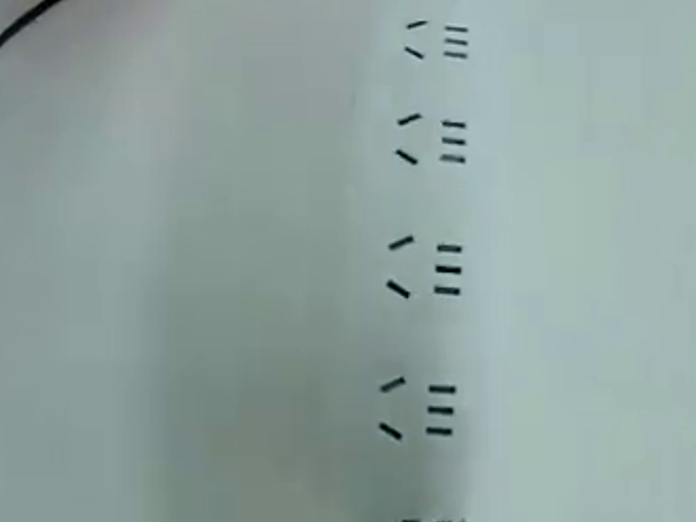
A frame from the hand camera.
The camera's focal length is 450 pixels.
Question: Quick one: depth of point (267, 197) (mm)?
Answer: Approx. 138 mm

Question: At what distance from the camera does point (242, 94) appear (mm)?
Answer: Approx. 146 mm

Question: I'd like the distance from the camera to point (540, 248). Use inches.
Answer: Approx. 5.0 in

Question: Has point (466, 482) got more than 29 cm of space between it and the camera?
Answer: Nope

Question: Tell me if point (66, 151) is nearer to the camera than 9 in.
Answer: Yep

